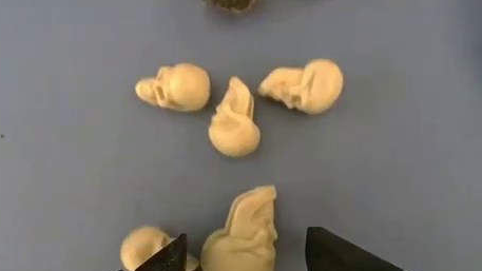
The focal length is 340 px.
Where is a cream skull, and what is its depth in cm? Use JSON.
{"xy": [176, 91], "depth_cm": 10.8}
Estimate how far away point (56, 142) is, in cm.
12.4
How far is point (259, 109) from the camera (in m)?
0.115
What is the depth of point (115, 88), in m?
0.122
